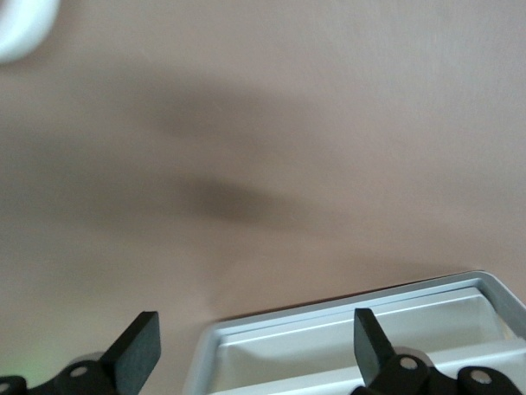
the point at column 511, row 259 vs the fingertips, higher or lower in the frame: Higher.
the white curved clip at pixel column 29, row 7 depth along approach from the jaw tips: 8 cm.
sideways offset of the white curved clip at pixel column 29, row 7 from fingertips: Left 16 cm.
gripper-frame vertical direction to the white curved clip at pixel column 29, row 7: Up.
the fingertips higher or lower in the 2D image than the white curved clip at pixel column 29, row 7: Lower.
